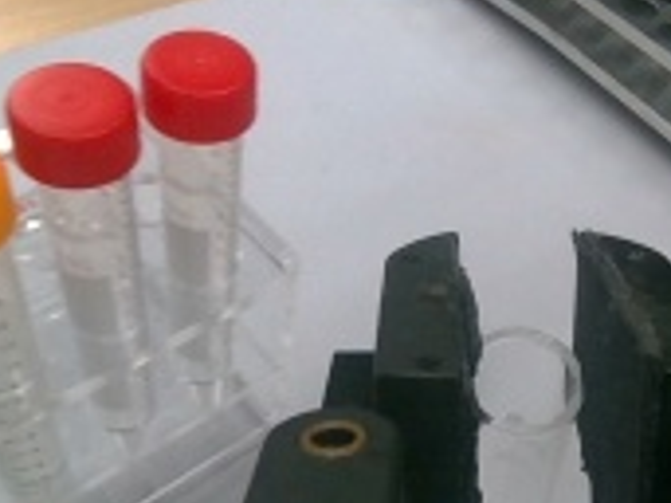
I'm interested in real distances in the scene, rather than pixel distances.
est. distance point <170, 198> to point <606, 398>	110 mm
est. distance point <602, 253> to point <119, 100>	88 mm
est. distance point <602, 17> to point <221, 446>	246 mm
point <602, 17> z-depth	365 mm
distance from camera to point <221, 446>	248 mm
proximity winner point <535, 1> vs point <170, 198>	Point <170, 198>
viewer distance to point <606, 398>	91 mm
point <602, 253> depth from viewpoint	101 mm
